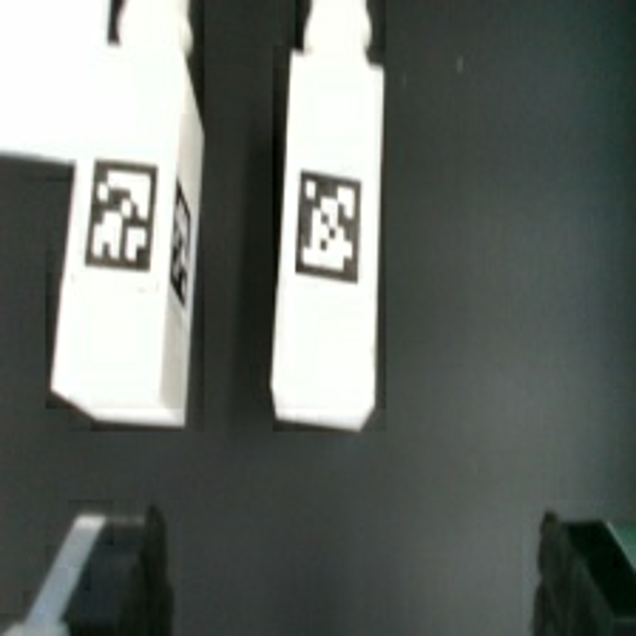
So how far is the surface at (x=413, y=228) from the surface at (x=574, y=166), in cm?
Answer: About 7.1 centimeters, straight-line.
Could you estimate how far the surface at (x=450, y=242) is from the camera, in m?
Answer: Estimated at 0.177 meters.
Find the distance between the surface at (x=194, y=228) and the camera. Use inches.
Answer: 6.6 inches from the camera.
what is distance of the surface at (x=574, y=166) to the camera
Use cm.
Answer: 18.7 centimeters from the camera.
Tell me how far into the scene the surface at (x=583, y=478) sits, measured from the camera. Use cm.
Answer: The depth is 16.3 centimeters.
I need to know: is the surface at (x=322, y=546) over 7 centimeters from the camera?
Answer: Yep
